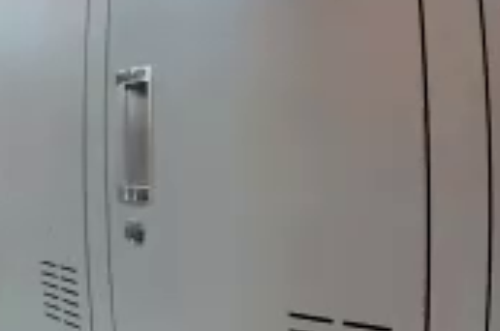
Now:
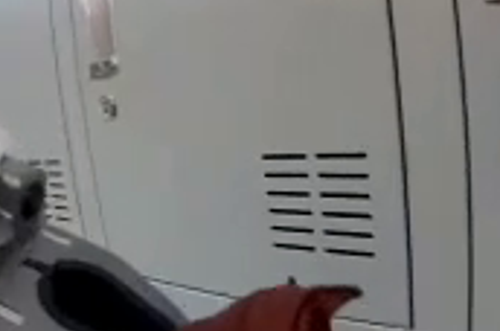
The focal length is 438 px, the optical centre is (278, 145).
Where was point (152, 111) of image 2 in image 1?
[181, 245]
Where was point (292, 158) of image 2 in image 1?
[318, 320]
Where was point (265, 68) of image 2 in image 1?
[302, 233]
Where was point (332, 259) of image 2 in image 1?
out of view
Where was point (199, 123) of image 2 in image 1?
[228, 269]
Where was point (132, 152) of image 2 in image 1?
[154, 280]
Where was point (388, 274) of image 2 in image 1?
out of view
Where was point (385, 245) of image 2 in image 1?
out of view
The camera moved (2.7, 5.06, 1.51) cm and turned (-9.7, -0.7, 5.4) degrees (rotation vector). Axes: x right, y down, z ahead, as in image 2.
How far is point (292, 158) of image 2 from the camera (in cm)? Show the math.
Match in image 1: (318, 320)
Lens distortion: too large to triangulate
Estimated depth ≈ 24.8 cm
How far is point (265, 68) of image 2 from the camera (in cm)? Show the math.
Match in image 1: (302, 233)
Lens distortion: small
With the camera's turn undone = (302, 233) rotated by (9.7, 0.7, -5.4) degrees = (311, 155)
Parallax in y = 155 − 68 = 87 px
Pixels from centre = 155 − 145 = 10 px
Depth = (focal length × move down − pixels from centre × move ahead) ÷ parallax = (438 × 5.06 − 10 × 1.51) ÷ 87 = (2216.28 − 15.1) ÷ 87 = 2201.18 ÷ 87 = 25.3 cm
